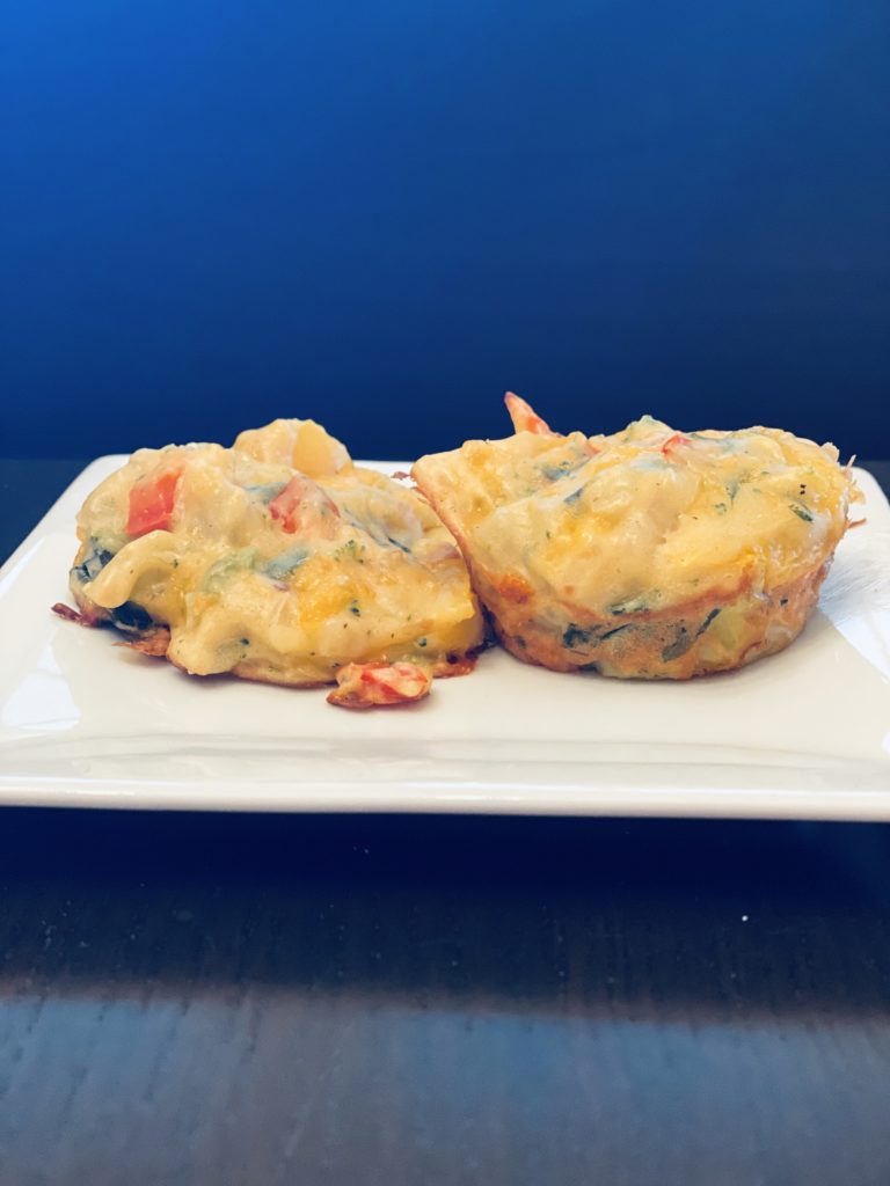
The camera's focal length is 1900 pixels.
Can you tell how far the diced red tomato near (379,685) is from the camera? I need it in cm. 31.6 cm
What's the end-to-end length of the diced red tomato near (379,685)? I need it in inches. 0.7 in
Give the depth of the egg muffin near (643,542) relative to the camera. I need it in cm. 31.6 cm
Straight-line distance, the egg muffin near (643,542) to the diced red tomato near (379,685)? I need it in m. 0.050 m
